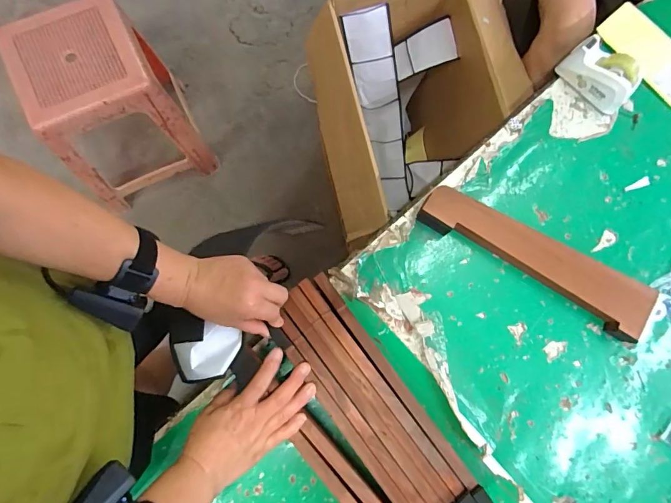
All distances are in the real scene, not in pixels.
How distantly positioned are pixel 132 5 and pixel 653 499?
6.031 feet

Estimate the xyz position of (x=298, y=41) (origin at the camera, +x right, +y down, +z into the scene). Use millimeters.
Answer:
(-124, -716, 1406)

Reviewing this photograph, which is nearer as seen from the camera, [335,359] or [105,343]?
[105,343]

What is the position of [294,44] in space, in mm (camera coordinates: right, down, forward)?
(-139, -705, 1405)

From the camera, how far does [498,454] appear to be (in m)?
0.559

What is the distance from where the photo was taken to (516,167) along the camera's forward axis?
647 millimetres

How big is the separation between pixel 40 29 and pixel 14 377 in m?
0.899

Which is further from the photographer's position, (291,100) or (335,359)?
(291,100)

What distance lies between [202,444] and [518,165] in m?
0.590

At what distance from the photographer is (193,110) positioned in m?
1.328

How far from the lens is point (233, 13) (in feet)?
4.626

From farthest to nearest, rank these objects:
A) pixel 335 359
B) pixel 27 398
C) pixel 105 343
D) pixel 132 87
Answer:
pixel 132 87 → pixel 335 359 → pixel 105 343 → pixel 27 398

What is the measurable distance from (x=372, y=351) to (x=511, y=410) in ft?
0.719

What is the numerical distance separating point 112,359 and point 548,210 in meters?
0.628

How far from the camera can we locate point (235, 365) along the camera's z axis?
0.562 metres

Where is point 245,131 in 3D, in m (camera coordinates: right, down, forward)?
(-0.286, -0.384, 1.318)

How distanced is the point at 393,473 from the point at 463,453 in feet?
0.389

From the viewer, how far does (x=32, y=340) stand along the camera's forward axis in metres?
0.338

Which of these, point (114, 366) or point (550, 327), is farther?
point (550, 327)

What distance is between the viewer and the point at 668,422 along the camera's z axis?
57.6 cm

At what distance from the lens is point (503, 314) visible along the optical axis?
597 mm

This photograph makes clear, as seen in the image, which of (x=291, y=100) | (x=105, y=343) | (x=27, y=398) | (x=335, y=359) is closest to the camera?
(x=27, y=398)

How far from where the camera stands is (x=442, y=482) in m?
0.489
